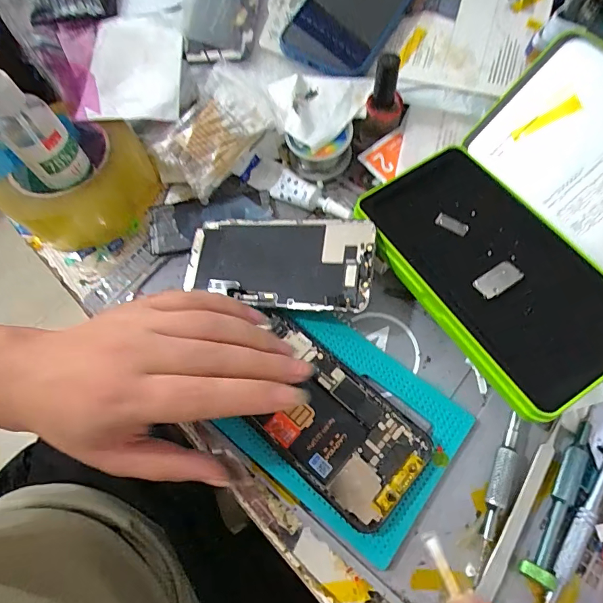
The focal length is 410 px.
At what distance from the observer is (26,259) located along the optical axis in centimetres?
135.5

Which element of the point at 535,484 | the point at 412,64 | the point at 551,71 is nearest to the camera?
the point at 535,484

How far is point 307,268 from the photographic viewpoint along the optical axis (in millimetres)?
292

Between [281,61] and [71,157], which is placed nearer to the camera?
[71,157]

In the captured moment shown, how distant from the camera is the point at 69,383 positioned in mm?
211

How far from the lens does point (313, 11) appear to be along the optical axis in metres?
0.403

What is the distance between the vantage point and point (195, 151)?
0.325 m

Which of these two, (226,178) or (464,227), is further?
(226,178)

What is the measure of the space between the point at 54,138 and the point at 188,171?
0.093 meters

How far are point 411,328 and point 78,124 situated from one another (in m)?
0.314

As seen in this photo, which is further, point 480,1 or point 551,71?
point 480,1

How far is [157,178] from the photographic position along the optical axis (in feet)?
1.177

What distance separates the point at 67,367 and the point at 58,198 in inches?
6.38

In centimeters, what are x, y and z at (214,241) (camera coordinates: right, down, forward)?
(-6.9, -4.7, 32.2)

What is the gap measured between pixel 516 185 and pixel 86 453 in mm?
332

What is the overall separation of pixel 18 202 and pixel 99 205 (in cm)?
5.8

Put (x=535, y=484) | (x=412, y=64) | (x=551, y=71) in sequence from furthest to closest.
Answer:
(x=412, y=64) > (x=551, y=71) > (x=535, y=484)

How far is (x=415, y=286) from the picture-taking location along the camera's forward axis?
0.274m

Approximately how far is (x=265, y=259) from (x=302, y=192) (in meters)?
0.071

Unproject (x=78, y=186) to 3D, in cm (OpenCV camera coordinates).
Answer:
(-17.0, -8.7, 30.9)

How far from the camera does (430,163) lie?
0.312 meters

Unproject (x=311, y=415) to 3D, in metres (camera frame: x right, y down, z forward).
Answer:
(0.007, 0.074, 0.265)

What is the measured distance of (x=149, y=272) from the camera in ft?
1.061
